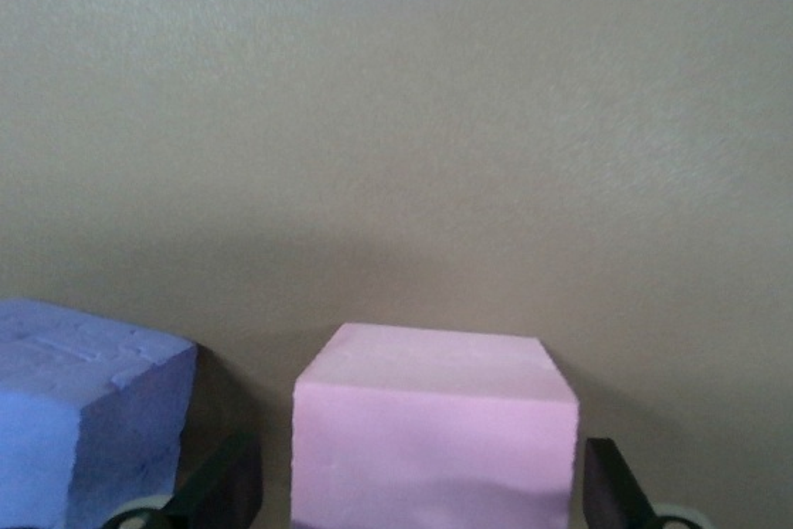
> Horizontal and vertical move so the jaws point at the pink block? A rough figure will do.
right: 0.01 m, up: 0.03 m
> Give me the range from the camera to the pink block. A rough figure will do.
0.12 m
